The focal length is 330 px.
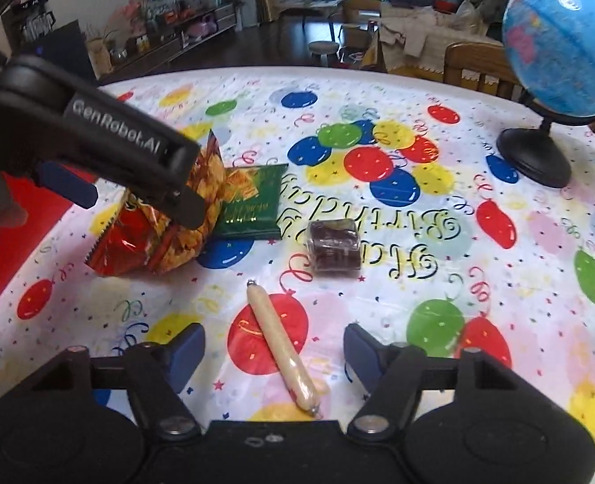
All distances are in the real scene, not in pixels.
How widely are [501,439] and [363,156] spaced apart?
26.9 centimetres

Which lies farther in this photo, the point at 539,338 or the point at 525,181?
the point at 525,181

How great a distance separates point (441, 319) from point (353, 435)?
0.14m

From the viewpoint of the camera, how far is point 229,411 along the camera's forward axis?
0.15 m

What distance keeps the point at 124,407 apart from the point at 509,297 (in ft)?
0.78

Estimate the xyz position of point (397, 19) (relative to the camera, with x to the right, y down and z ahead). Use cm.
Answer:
(54.8, -117.8, 140.8)

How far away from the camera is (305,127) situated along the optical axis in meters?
0.33

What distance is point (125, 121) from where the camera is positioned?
9.0 centimetres

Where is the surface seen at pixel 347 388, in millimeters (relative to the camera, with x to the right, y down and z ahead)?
(26, 74, 156)

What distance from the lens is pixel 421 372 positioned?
0.08 m

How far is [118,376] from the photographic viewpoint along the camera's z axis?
0.07 meters

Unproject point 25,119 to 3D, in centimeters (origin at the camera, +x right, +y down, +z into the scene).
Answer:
(-8.1, -3.8, 7.0)

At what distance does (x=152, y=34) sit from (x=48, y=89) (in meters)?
3.31

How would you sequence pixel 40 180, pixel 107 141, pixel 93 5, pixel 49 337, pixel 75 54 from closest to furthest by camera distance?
pixel 107 141
pixel 40 180
pixel 49 337
pixel 75 54
pixel 93 5

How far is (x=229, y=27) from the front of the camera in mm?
3521

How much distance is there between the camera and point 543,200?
0.793 feet

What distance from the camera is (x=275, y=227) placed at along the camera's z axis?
0.22 metres

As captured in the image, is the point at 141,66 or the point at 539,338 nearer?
the point at 539,338

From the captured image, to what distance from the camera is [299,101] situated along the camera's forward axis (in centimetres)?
37.3

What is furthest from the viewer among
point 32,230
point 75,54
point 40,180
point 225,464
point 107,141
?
point 75,54

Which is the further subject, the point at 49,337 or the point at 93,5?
the point at 93,5

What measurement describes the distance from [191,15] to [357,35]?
1850 millimetres

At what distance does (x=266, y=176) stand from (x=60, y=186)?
0.15m
